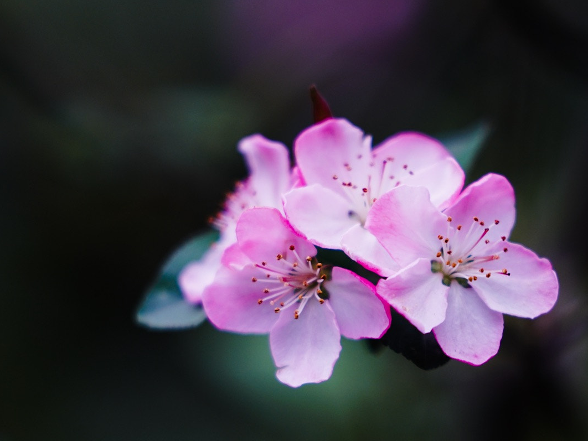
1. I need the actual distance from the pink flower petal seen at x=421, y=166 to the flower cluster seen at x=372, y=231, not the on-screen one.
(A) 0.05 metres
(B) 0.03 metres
(B)
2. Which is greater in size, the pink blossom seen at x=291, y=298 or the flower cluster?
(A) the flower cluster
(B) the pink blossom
(A)
